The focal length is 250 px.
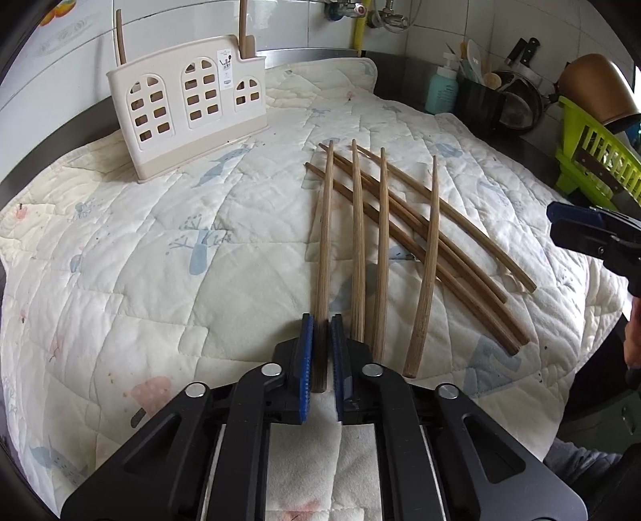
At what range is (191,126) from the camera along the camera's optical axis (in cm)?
22.0

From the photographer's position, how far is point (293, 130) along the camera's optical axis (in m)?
0.294

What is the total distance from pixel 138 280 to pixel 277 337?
0.108m

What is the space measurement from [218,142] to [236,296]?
219mm

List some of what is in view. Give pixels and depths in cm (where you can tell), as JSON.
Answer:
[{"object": "green dish rack", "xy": [597, 160]}, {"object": "quilted cloth", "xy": [160, 261], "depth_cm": 14.8}, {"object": "cream utensil holder", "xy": [188, 108], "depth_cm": 20.3}]

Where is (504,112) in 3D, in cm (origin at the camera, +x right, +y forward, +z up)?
(50.5, 45.1, 40.7)

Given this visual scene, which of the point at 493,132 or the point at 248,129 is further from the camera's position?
the point at 493,132

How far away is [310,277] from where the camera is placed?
0.146 metres

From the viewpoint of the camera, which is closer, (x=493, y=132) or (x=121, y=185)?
(x=121, y=185)

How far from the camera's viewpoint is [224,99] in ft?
0.743

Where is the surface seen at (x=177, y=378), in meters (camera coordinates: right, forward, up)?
(-0.075, 0.100, -0.061)

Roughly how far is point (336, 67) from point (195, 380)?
1.666 feet

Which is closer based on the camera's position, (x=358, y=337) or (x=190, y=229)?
(x=358, y=337)

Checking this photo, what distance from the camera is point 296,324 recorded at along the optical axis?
126 millimetres

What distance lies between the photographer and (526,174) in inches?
10.99

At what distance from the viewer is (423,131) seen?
32.0 centimetres

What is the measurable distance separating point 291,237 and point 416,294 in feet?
0.293

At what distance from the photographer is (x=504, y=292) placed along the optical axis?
0.464 feet
